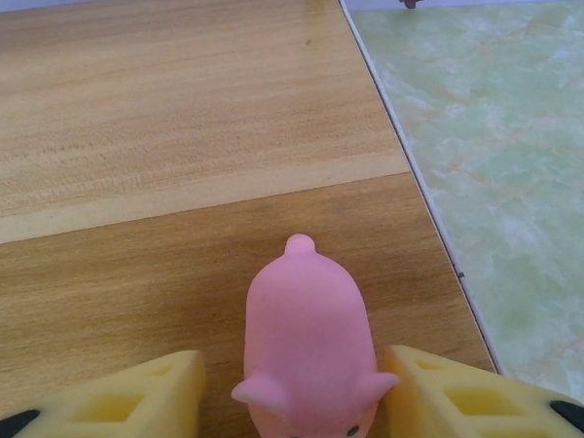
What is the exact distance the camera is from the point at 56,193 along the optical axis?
0.404ft

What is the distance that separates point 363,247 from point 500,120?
0.305 m

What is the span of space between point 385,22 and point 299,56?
12.18 inches

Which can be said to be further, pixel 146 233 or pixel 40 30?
pixel 40 30

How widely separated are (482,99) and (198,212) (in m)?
0.337

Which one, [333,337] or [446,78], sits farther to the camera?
[446,78]

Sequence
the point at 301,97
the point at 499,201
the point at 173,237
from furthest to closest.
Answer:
the point at 499,201 > the point at 301,97 > the point at 173,237

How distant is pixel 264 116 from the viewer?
0.455 ft

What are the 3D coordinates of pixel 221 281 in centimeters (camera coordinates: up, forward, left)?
(-1.8, 11.0, 2.1)

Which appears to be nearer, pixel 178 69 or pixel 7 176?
pixel 7 176

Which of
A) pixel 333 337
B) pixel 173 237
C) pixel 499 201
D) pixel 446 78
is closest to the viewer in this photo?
pixel 333 337

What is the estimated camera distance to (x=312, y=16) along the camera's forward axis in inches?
6.50

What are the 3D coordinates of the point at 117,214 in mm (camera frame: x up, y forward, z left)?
(1, 120, 56)

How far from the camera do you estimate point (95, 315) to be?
0.345 feet

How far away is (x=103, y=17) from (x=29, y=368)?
5.71 inches

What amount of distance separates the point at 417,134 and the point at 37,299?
0.313 meters

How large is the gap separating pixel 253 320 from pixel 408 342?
0.045m

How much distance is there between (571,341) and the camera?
261 mm

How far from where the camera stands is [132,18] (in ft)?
0.537

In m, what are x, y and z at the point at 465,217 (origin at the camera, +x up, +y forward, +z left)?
(0.001, 0.303, -0.139)

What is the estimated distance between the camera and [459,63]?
38.1cm

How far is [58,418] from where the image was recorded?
61mm

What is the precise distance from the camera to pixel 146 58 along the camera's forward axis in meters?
0.152
